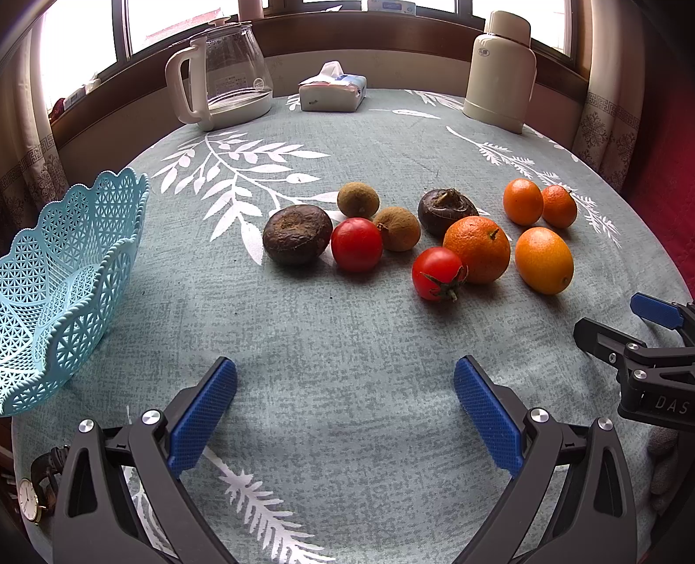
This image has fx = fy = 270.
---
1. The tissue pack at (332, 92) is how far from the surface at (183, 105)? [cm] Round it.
23
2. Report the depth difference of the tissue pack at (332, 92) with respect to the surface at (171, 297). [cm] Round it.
21
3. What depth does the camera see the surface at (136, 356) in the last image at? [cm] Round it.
11
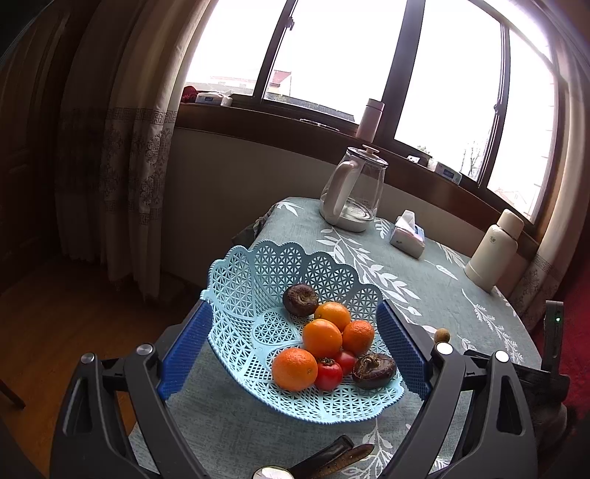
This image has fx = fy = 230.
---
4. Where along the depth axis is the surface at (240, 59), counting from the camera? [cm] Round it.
73
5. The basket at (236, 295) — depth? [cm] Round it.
23
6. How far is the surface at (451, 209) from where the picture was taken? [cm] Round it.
73
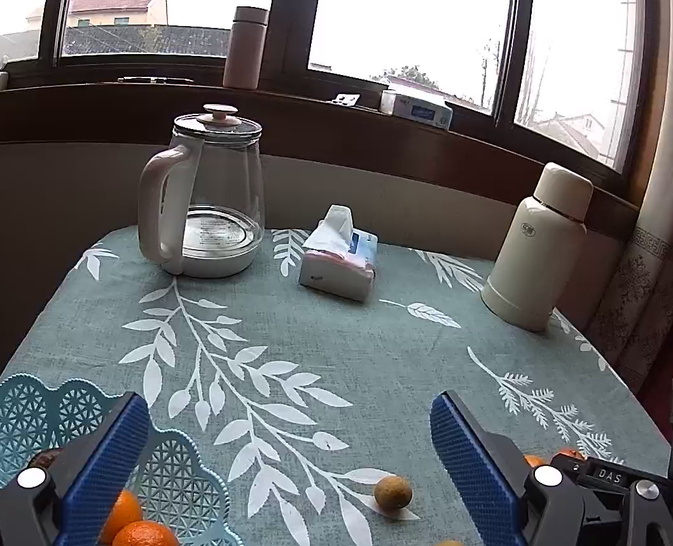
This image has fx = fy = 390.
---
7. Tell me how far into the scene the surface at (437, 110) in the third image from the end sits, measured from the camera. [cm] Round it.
39
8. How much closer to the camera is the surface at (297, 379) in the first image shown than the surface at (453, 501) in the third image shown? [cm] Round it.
16
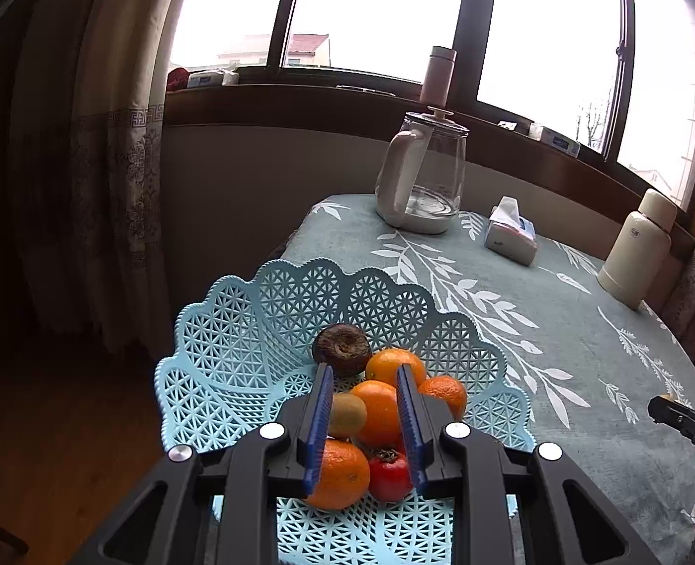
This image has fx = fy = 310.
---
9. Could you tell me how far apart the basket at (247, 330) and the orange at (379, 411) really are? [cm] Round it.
10
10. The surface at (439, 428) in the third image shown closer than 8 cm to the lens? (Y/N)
N
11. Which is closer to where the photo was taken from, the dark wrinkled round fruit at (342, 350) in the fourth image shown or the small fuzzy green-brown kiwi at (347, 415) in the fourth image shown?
small fuzzy green-brown kiwi
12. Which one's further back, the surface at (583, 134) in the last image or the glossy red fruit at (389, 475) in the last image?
surface at (583, 134) in the last image
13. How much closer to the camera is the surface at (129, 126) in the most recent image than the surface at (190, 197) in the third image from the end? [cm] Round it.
32
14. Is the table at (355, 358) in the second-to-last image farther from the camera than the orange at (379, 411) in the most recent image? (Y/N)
Y
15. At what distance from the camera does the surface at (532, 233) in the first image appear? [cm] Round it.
14
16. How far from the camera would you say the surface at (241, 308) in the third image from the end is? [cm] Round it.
22
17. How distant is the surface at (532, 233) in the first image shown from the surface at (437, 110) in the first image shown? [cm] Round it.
37
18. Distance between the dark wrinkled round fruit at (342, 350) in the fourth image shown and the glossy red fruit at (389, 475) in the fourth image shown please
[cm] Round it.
9
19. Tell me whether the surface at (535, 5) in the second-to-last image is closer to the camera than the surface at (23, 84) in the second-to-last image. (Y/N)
N
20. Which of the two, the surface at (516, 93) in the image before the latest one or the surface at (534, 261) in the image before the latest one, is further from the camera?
surface at (516, 93) in the image before the latest one
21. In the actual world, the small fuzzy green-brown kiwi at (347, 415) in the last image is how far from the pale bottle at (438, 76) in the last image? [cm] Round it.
75
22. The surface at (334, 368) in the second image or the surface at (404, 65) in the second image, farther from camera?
surface at (404, 65) in the second image
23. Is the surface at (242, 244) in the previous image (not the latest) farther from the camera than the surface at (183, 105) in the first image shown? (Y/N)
Y
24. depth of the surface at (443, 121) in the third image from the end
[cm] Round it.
73
